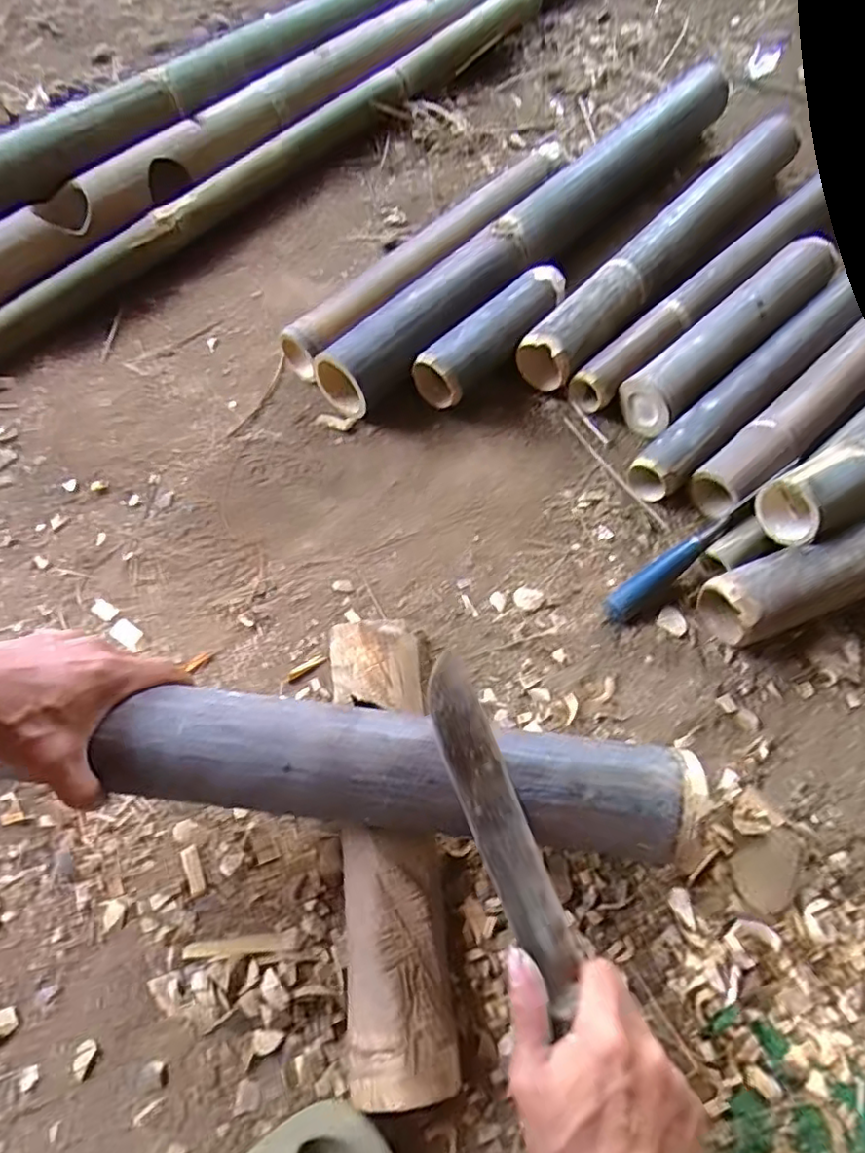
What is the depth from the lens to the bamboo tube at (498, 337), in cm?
68.2
